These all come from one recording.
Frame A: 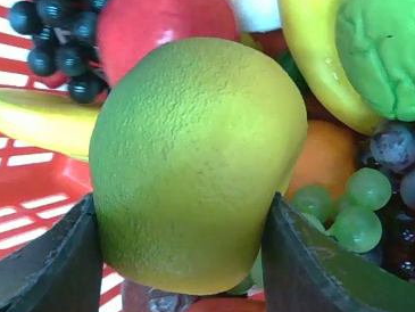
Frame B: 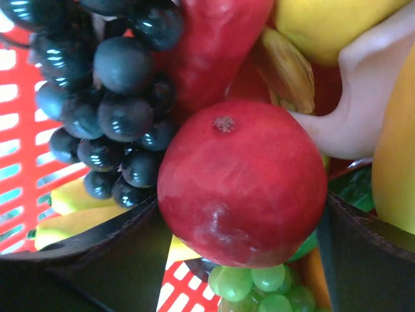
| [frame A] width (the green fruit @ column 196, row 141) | 4.9 centimeters |
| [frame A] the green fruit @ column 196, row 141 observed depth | 11.5 centimeters |
